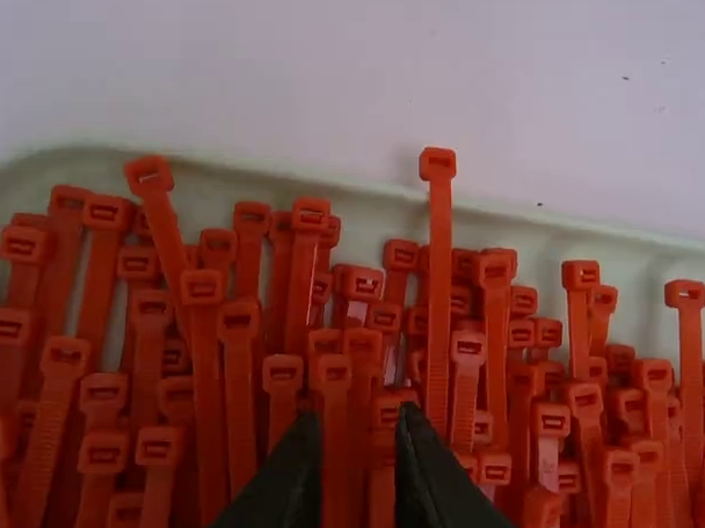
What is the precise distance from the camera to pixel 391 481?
0.344 feet

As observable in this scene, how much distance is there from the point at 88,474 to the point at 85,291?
4.0 cm

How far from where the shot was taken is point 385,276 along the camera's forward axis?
0.126 m

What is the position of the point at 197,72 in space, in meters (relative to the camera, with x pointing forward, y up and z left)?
(0.128, 0.054, 0.044)

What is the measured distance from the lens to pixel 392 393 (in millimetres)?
112

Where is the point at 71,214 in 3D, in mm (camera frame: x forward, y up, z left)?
(109, 12, 68)

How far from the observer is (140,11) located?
127 millimetres

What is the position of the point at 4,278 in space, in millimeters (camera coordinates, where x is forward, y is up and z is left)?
(106, -3, 81)

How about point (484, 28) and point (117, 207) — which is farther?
point (484, 28)

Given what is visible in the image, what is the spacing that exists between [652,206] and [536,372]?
8.0 cm

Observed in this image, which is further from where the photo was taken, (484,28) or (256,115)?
(484,28)

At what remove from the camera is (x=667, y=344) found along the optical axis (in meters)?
0.143

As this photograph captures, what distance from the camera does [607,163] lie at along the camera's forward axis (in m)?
0.151

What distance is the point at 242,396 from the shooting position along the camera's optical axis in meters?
0.102

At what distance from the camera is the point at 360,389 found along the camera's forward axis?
10.7 cm

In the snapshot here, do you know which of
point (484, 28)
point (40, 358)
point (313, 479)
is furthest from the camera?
point (484, 28)

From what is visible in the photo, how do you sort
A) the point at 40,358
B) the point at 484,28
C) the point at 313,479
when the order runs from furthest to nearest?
the point at 484,28 > the point at 40,358 > the point at 313,479

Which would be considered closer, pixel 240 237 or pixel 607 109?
pixel 240 237

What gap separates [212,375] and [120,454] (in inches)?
0.97

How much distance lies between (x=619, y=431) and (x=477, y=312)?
51 millimetres

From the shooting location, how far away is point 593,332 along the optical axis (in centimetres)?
13.3

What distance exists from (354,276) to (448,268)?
0.080 ft

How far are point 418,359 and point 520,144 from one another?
79mm
